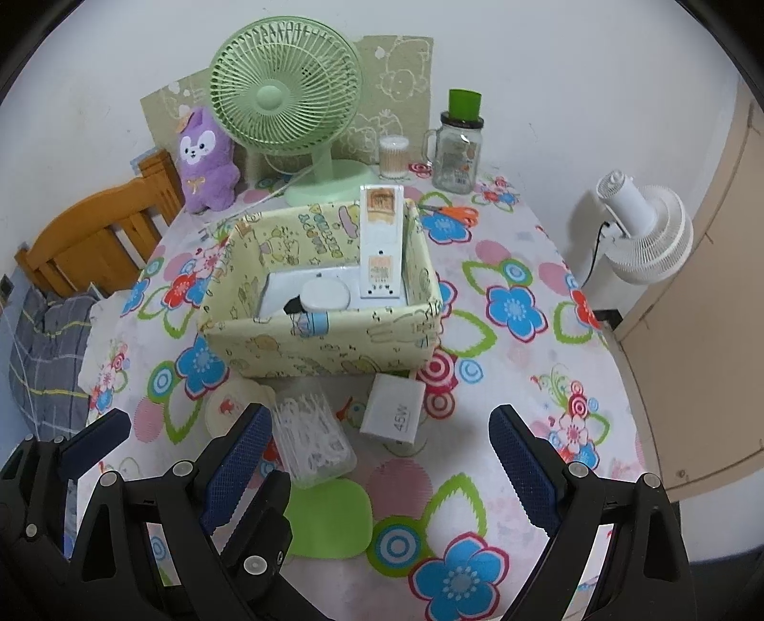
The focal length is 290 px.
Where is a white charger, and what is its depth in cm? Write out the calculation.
Location: (394, 410)
Edges: (367, 402), (420, 414)
Apparent size = sqrt((420 - 367)**2 + (414 - 402)**2) = 54 px
True size ~ 4.6 cm
Depth = focal length * true size / apparent size = 290 * 4.6 / 54 = 24.7 cm
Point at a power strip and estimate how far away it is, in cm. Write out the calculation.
Location: (380, 244)
Edges: (360, 241), (402, 242)
Apparent size = sqrt((402 - 360)**2 + (242 - 241)**2) = 42 px
True size ~ 4.3 cm
Depth = focal length * true size / apparent size = 290 * 4.3 / 42 = 29.7 cm
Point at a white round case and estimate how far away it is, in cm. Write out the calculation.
Location: (326, 295)
Edges: (300, 294), (350, 294)
Apparent size = 350 - 300 = 50 px
True size ~ 5.4 cm
Depth = focal length * true size / apparent size = 290 * 5.4 / 50 = 31.3 cm
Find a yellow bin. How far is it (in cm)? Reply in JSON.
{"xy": [325, 344], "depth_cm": 22.7}
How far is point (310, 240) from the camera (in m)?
0.32
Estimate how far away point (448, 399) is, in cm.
26.8
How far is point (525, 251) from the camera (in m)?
0.38
